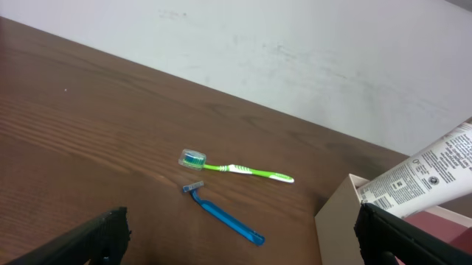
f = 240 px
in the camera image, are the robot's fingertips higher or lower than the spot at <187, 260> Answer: higher
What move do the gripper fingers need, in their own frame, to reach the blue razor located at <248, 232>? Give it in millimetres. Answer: right 12 millimetres, down 157 millimetres, forward 130 millimetres
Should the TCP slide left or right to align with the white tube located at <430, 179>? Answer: right
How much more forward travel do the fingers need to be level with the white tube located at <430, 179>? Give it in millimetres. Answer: ~112 millimetres
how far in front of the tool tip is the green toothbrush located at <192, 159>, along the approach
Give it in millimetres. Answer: ~219 millimetres
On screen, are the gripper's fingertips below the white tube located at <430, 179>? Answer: yes
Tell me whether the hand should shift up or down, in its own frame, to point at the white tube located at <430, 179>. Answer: down
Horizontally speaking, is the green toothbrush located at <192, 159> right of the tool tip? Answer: no
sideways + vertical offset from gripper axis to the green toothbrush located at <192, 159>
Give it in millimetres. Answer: left 64 millimetres, down 111 millimetres
